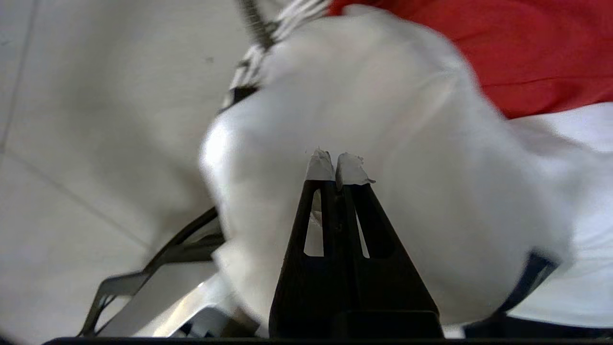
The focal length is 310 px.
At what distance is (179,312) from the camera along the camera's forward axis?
420mm

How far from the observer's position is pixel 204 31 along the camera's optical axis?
57.9cm

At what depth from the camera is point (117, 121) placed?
668mm

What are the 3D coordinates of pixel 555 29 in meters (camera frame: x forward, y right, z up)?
(0.151, 0.120, 0.069)

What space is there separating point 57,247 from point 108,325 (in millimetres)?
477

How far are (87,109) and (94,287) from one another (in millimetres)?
468

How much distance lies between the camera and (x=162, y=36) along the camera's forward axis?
0.600 meters

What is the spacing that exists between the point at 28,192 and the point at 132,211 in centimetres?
29.6

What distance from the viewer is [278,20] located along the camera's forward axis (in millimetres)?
231

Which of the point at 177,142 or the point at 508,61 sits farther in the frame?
the point at 177,142

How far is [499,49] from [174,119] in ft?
1.998

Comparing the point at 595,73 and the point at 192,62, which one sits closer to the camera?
the point at 595,73

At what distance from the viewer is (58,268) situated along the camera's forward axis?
82.9 cm

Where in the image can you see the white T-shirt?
(383, 144)

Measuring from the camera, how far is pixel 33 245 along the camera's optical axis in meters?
0.823

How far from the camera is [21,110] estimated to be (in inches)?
28.16

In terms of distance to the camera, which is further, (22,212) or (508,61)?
(22,212)

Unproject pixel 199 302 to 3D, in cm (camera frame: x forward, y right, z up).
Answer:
(41.0, -14.2, -17.0)
